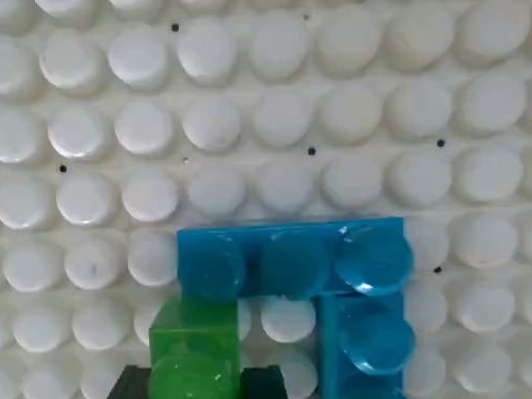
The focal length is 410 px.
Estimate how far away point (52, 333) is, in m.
0.206
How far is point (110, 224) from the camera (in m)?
0.200
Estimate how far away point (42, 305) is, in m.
0.207
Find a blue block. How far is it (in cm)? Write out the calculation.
Pixel: (296, 261)
Opposite edges: (178, 267), (412, 255)
Size in the image = sqrt((412 - 178)^2 + (267 - 255)^2) = 234 px
Actual size ≈ 9.0 cm
Distance from the camera = focal length * actual size / size in the image = 410 * 9.0 / 234 = 15.8 cm
